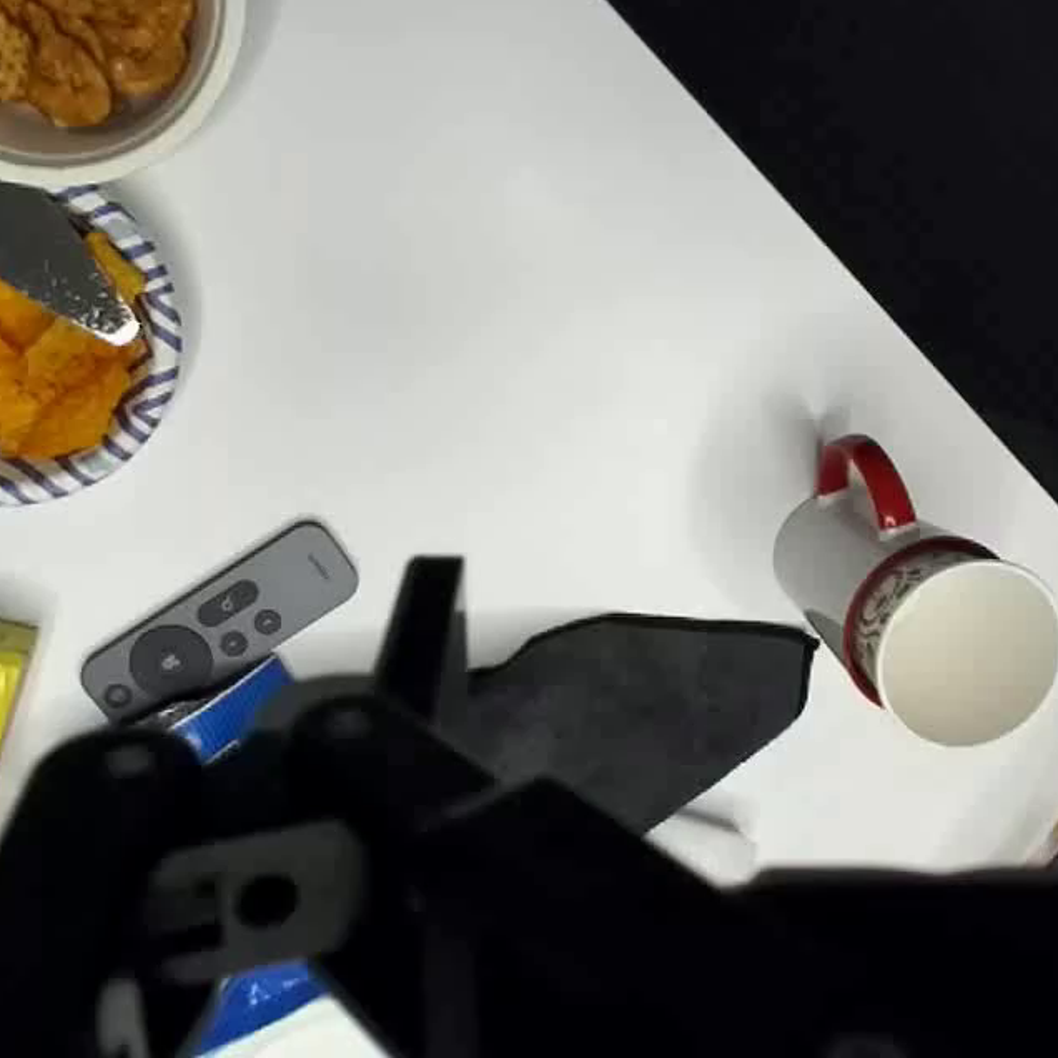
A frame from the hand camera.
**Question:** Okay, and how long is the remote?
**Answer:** About 141 mm

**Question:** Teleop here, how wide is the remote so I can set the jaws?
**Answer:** About 48 mm

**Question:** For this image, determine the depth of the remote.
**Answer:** About 602 mm

